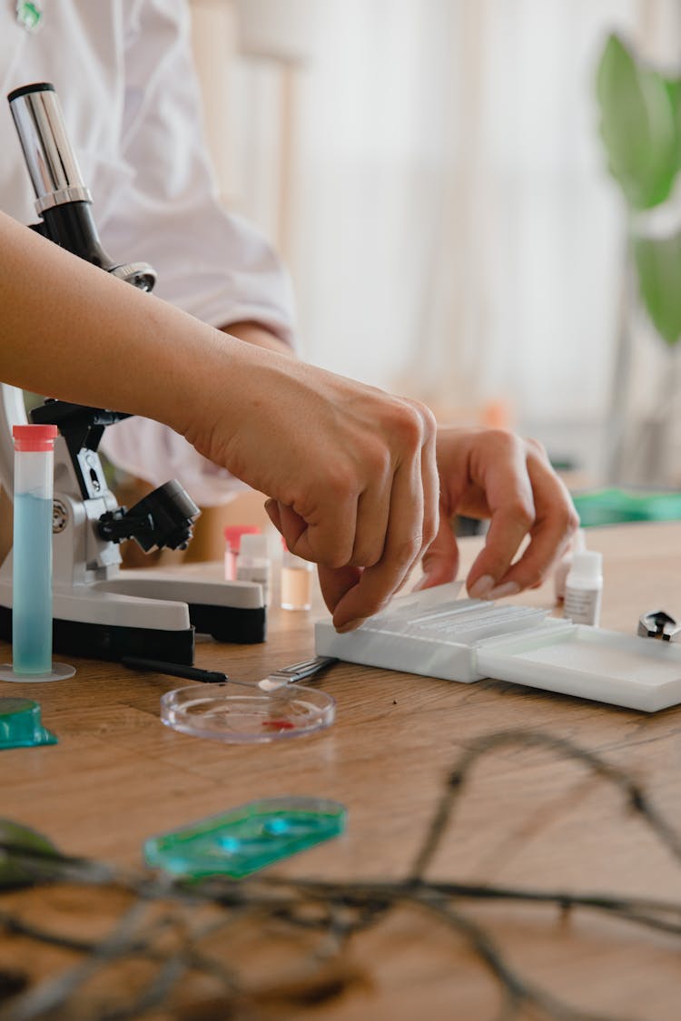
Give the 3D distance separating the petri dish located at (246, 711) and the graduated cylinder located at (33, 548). 4.9 inches
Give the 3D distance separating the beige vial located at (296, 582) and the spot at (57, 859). 14.4 inches
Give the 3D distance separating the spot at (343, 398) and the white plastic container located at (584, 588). 8.3 inches
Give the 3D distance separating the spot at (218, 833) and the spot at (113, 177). 21.4 inches
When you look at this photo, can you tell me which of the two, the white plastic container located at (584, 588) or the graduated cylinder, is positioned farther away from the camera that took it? the white plastic container
